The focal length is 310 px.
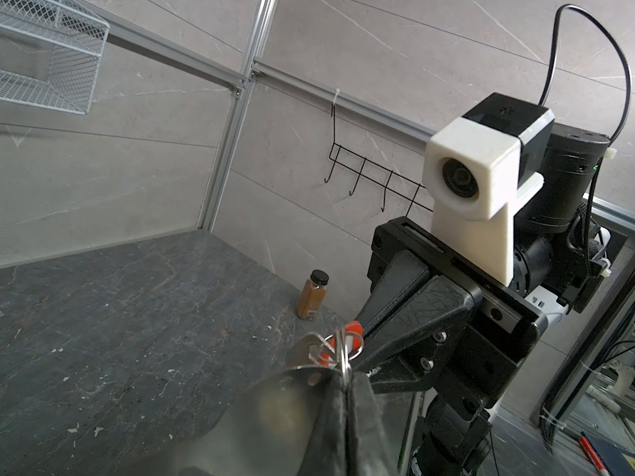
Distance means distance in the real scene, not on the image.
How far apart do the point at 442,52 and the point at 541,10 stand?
20.2 centimetres

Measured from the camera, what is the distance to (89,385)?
18.01 inches

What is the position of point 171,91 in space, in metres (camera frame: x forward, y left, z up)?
(0.724, 0.326, 0.313)

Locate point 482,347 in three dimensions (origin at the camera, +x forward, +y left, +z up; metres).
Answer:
(0.159, -0.088, -0.054)

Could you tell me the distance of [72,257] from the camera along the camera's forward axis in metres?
0.663

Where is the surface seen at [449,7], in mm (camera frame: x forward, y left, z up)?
(639, -297, 484)

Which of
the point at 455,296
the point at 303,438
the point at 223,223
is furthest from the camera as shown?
the point at 223,223

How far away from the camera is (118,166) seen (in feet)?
2.309

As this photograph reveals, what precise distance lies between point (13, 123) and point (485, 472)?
0.951m

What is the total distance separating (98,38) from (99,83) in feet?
0.557

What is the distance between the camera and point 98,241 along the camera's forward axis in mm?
735

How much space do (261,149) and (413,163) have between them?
1.439ft

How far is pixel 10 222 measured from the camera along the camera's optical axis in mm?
589

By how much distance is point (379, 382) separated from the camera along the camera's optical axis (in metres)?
0.156

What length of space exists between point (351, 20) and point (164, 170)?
0.581m

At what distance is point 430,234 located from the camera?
0.609 feet

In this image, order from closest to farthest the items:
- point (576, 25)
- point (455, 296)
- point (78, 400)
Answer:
1. point (455, 296)
2. point (78, 400)
3. point (576, 25)

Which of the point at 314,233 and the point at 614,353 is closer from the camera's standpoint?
the point at 614,353

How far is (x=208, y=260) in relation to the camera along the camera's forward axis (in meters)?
0.824

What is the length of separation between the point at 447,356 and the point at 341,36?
2.620 feet

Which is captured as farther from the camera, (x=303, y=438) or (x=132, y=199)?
(x=132, y=199)

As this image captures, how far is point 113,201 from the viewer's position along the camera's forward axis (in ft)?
2.387

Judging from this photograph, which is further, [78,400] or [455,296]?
[78,400]
